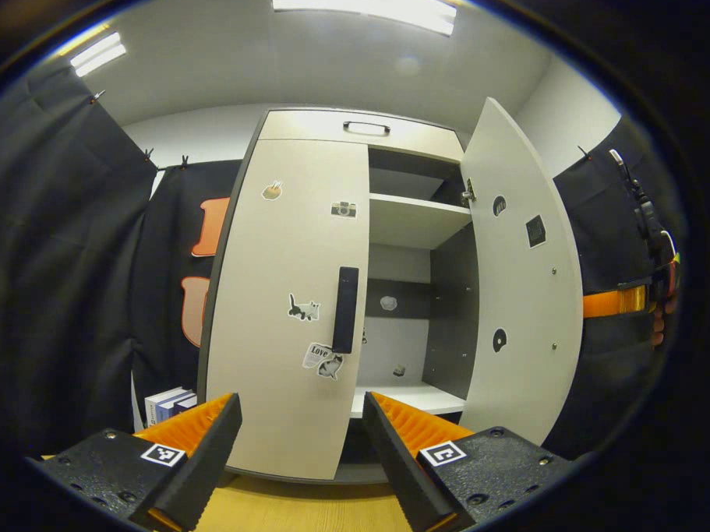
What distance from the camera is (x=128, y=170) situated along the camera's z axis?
0.718 m

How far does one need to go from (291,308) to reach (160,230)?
94.4 cm

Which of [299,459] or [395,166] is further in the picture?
[395,166]

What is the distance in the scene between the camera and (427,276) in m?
0.766

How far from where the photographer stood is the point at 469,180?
1.636 ft

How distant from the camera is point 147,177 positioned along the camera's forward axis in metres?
0.878

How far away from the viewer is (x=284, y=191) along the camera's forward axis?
454 millimetres

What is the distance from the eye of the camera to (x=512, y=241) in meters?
0.368

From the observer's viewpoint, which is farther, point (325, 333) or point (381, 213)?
point (381, 213)

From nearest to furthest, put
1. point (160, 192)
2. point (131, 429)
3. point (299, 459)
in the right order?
point (299, 459)
point (131, 429)
point (160, 192)

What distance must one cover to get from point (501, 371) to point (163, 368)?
45.21 inches

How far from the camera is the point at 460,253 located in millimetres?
581

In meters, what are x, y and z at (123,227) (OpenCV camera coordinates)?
(-0.984, -0.212, 0.722)

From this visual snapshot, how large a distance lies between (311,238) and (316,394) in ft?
0.998

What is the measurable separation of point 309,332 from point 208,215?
2.822ft

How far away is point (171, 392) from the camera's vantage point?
423mm

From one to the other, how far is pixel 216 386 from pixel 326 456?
0.811ft

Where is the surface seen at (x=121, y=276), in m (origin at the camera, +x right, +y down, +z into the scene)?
(-0.953, 0.039, 0.697)

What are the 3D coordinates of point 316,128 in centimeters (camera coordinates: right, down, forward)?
(-7.7, -39.0, 52.8)

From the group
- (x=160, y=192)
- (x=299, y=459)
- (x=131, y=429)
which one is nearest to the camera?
(x=299, y=459)

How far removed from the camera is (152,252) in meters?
0.826

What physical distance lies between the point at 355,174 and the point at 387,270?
0.364m
